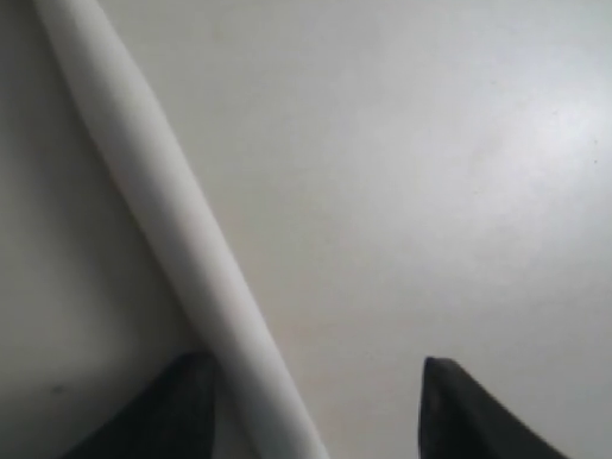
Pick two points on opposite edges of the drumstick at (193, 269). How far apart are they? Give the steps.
Physical size ~ 1.3 cm
Edges: (171, 281), (230, 251)
Apparent size = sqrt((230 - 171)**2 + (281 - 251)**2) = 66 px
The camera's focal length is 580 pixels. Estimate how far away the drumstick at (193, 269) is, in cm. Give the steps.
Depth = focal length * physical size / apparent size = 580 * 1.3 / 66 = 11.4 cm
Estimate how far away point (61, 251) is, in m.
0.105
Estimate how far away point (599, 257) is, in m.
0.199
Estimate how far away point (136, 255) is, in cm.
11.3
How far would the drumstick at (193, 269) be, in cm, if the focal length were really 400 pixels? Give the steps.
Depth = focal length * physical size / apparent size = 400 * 1.3 / 66 = 7.9 cm
